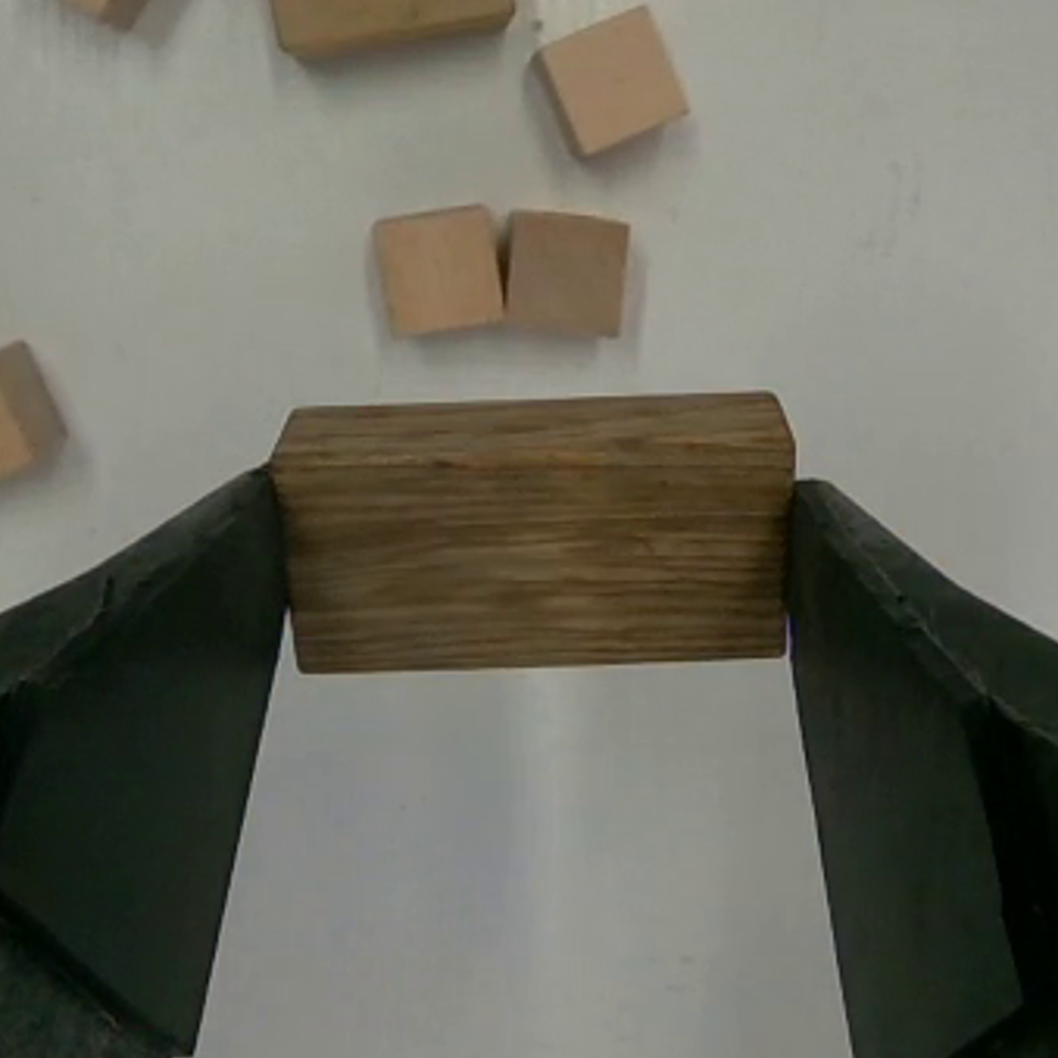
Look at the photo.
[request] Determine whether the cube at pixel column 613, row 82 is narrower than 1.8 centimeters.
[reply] No
